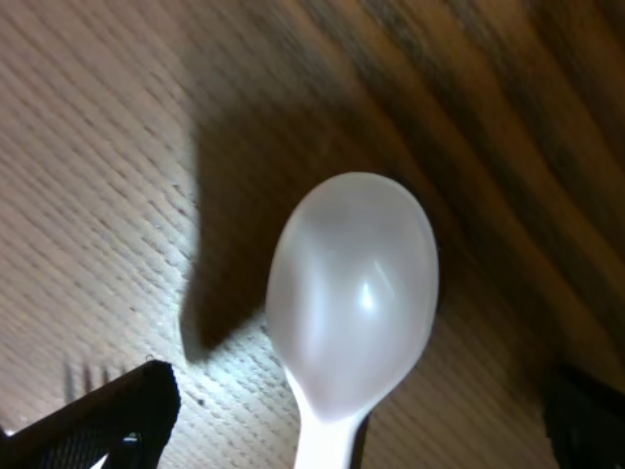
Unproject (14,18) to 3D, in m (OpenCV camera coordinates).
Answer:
(-0.053, -0.039, 0.082)

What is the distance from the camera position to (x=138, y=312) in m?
0.103

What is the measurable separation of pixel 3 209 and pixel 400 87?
0.291ft

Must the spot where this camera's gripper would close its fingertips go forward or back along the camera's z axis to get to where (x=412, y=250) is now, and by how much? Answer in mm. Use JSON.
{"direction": "back", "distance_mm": 20}

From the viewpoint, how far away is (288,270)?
0.080m

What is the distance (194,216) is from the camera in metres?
0.091

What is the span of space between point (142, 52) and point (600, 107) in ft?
0.269

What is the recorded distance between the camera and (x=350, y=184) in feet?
0.245

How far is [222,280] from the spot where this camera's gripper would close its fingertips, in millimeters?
37

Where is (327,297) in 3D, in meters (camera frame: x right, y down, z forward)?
(0.003, 0.012, 0.078)

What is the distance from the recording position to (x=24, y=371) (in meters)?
0.118

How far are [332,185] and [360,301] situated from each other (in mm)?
22

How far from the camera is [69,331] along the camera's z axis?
0.110 metres

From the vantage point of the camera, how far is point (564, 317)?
84mm

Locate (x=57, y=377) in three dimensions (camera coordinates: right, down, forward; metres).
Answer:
(-0.066, 0.037, 0.117)

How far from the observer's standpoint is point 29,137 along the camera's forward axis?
0.091 meters

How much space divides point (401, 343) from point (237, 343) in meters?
0.041

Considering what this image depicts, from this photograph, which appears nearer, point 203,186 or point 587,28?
point 587,28

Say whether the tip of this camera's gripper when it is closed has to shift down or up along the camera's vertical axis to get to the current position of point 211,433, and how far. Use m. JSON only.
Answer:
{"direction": "down", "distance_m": 0.019}

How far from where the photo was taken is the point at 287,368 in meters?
0.090

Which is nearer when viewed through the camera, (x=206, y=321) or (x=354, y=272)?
(x=354, y=272)

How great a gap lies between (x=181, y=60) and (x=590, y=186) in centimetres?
7.8

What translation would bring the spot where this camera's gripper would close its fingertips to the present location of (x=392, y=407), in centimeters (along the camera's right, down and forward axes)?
(1.1, 0.8, 0.7)

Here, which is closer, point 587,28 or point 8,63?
point 587,28

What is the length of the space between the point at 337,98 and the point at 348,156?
0.035ft
